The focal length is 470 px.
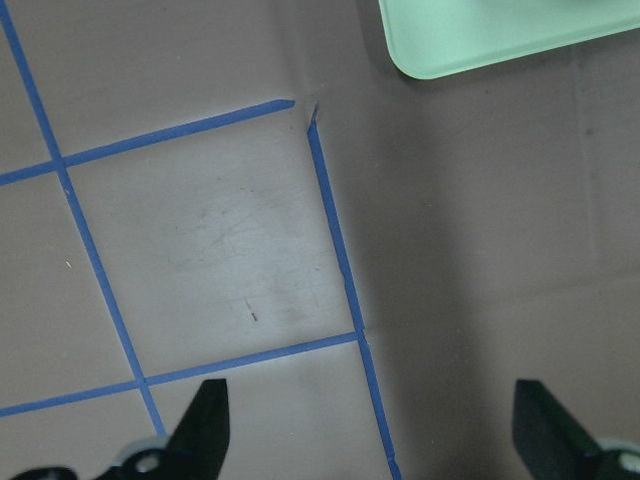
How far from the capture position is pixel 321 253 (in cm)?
46.1

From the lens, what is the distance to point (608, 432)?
50.2 centimetres

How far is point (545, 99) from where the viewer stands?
1.385ft

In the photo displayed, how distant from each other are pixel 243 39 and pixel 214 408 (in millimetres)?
365

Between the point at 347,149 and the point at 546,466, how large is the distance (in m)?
0.347

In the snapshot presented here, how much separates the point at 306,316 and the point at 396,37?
27.7cm

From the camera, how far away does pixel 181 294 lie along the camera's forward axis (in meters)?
0.473

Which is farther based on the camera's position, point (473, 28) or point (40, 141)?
point (40, 141)

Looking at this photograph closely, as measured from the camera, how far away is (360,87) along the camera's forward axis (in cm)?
42.4

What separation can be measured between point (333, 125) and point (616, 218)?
28.6 centimetres

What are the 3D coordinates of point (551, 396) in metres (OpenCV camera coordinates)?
(0.066, 0.045, 0.133)

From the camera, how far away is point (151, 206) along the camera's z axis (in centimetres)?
45.3

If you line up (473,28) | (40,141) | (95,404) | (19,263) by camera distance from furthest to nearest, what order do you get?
(95,404) > (19,263) > (40,141) > (473,28)

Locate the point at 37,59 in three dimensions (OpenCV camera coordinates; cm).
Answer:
(-25.6, -16.4, 42.3)

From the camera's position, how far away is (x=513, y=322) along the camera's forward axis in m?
0.473

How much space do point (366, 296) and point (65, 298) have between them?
1.007 feet

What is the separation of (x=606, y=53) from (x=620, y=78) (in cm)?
2.6

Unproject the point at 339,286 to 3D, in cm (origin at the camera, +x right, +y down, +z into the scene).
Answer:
(1.9, 4.7, 46.8)

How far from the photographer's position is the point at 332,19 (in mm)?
411

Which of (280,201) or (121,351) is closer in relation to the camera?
(280,201)

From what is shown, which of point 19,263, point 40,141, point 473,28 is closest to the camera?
point 473,28

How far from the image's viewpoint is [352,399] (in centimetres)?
49.8

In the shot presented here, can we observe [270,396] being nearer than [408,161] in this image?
No
